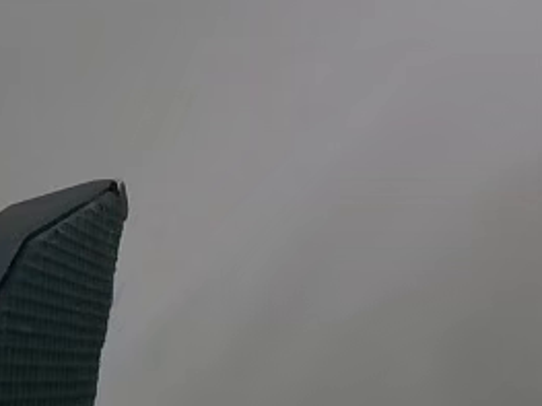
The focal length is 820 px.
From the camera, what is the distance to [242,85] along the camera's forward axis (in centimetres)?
26.9

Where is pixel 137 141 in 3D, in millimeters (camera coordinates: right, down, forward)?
(-41, -19, 253)

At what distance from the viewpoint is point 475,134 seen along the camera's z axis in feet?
0.88

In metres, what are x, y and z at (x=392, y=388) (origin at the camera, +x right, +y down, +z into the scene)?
(0.033, 0.049, 0.220)

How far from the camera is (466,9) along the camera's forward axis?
30.1 cm

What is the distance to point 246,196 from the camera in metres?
0.25

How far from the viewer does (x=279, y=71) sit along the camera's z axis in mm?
274

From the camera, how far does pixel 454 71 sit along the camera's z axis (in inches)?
11.12

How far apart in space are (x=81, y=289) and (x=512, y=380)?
0.17 meters

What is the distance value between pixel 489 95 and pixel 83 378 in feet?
0.72

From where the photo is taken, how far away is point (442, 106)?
0.27 metres

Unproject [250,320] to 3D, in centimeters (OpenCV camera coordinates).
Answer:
(-0.5, 3.1, 22.6)

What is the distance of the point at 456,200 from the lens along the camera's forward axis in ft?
0.83

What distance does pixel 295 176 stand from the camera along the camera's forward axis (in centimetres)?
25.3

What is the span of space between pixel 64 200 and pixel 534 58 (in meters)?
0.24
